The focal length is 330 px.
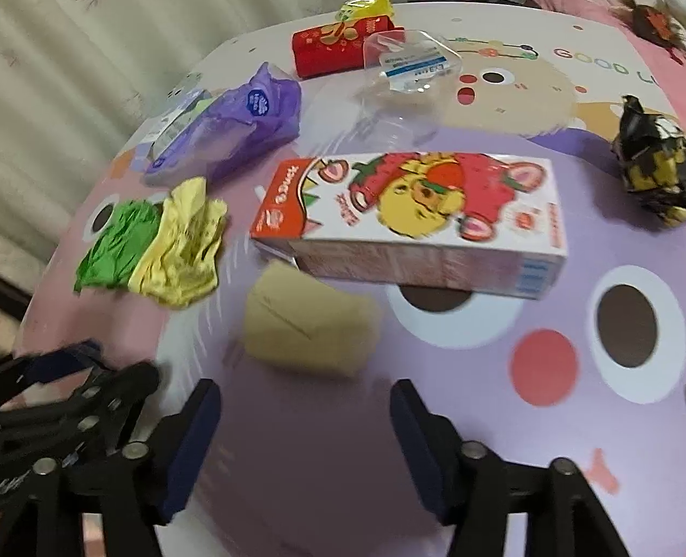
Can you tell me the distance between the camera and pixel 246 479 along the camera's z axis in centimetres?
13.4

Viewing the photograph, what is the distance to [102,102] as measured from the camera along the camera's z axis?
38.7cm

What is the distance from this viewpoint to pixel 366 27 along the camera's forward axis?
0.795ft

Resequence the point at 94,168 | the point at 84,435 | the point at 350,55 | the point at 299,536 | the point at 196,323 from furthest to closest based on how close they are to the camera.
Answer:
1. the point at 94,168
2. the point at 350,55
3. the point at 196,323
4. the point at 299,536
5. the point at 84,435

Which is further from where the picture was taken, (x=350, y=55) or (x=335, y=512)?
(x=350, y=55)

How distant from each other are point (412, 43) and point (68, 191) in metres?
0.519

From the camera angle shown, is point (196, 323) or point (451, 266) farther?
point (196, 323)

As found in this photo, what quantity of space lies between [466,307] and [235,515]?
0.493ft

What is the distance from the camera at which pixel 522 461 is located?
107 mm

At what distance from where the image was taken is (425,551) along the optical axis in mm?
99

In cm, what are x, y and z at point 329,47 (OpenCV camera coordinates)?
(-0.7, -22.3, 26.4)

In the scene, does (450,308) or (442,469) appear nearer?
(442,469)

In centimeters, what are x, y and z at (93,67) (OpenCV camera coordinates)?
(-38.7, -35.2, 33.8)

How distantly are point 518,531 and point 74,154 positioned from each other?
0.640 metres

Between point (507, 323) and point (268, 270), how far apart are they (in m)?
0.116

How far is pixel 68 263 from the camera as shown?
29.4cm

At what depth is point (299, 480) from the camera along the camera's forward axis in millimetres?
129

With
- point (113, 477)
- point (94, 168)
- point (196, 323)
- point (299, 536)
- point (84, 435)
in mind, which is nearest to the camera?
point (113, 477)

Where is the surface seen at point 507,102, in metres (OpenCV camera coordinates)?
(0.127, -0.133, 0.204)

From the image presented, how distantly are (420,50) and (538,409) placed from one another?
0.214 metres

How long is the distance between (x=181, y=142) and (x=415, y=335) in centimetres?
23.0

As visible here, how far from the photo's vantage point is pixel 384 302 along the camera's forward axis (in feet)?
0.522

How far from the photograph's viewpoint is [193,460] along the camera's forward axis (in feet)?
0.256
